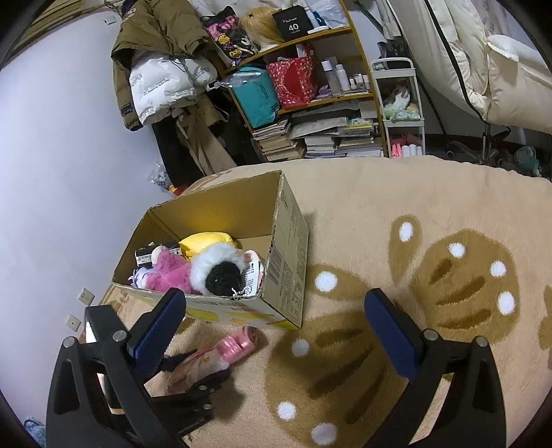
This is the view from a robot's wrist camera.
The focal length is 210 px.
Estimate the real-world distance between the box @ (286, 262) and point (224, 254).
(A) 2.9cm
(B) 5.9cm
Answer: B
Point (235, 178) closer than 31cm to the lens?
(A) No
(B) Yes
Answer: A
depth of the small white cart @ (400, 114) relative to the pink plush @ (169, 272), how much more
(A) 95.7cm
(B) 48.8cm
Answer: B
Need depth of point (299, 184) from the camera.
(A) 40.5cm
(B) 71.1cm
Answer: A
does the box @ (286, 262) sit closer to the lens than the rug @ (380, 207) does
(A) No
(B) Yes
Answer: B
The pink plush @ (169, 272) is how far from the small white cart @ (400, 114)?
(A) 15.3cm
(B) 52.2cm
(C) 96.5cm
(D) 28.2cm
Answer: C
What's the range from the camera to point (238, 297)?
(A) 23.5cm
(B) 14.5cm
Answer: B
